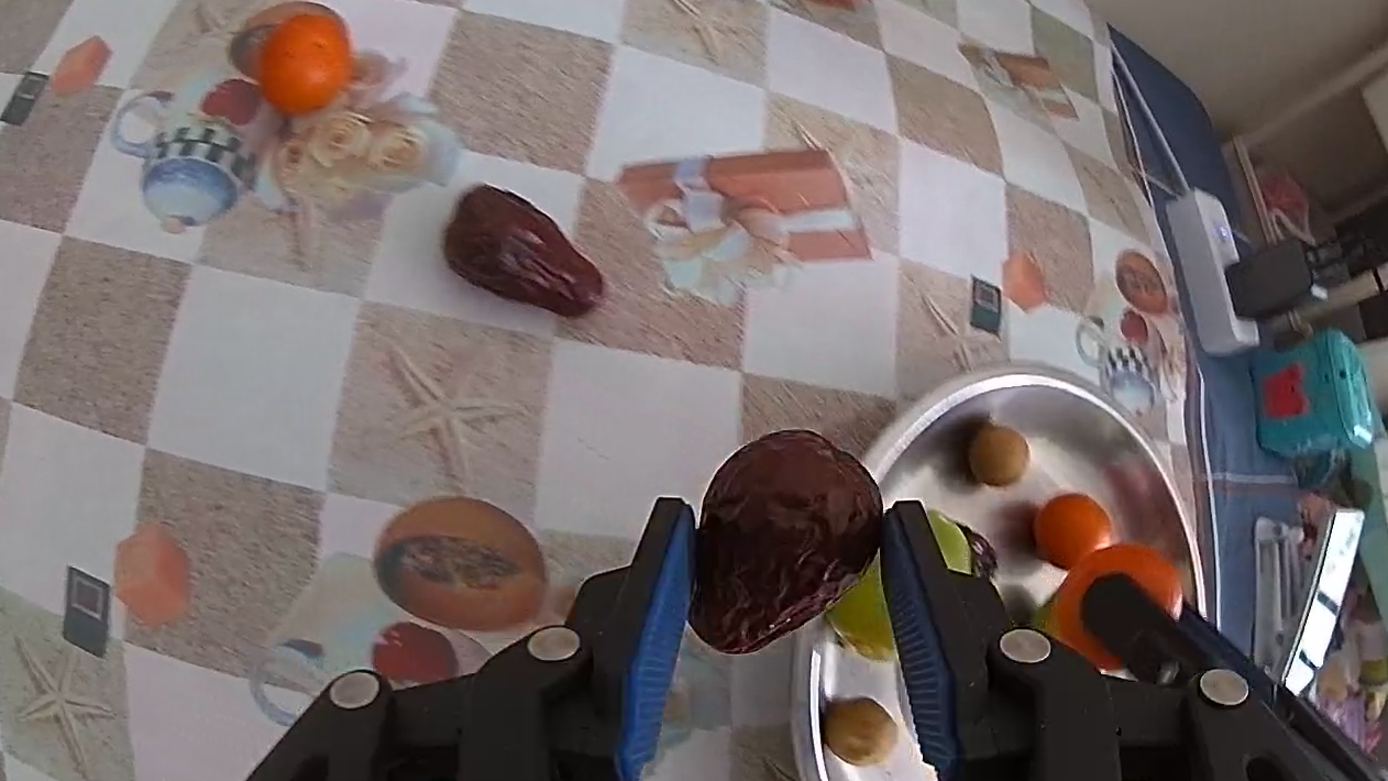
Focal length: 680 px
The estimated width of the dark wrinkled fruit at pixel 503,242 is 28 millimeters.
From the look of it, the small orange at pixel 307,53 is 168 millimeters from the camera.
The camera depth at the dark wrinkled fruit at pixel 503,242 is 184 millimeters.
